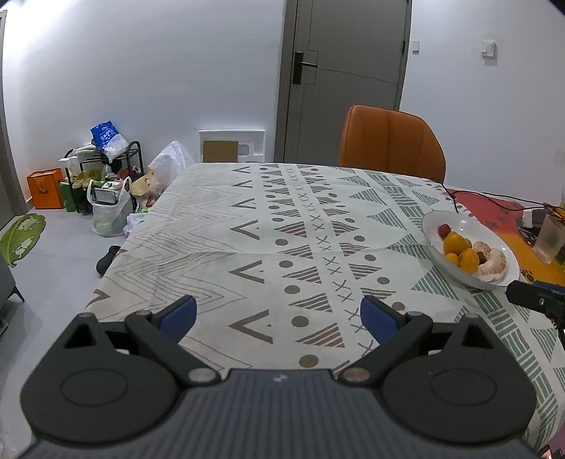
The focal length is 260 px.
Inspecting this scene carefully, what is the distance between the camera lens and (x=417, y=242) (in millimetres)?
401

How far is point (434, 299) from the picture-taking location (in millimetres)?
297

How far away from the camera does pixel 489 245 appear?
0.381 meters

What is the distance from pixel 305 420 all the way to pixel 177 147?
1.751 m

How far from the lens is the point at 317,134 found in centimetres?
174.7

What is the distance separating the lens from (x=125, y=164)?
1620mm

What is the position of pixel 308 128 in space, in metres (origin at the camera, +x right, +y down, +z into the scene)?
(0.180, -0.693, 1.720)

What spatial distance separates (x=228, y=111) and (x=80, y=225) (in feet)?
4.481

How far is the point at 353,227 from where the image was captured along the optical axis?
0.421m

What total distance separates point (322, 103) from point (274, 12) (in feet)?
2.373

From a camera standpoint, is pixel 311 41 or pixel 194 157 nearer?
pixel 311 41

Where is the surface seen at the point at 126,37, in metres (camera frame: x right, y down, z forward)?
(-1.056, -1.323, 1.198)

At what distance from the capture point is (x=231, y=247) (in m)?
0.356

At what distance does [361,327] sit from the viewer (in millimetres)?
260

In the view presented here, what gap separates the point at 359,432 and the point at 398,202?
0.542 metres

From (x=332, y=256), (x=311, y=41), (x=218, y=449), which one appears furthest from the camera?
(x=311, y=41)

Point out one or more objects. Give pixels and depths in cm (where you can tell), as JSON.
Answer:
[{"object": "rack", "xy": [106, 169], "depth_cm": 153.5}, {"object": "oranges", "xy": [454, 244], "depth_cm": 35.0}, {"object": "plate", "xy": [438, 221], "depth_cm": 42.2}, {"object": "plastic cup", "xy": [550, 238]}]

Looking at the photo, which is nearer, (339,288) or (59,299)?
(339,288)
